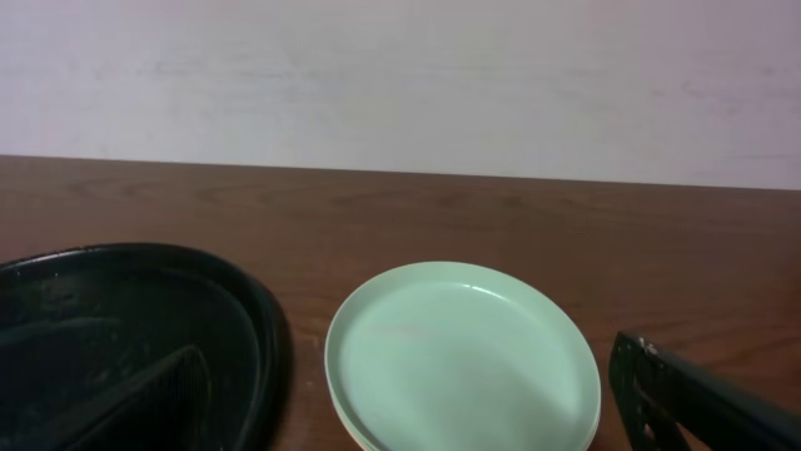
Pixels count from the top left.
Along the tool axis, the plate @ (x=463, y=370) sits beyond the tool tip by 152 millimeters.
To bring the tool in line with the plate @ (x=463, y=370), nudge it right.
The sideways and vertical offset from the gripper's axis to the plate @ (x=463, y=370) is 48 millimeters to the right and 147 millimeters down.
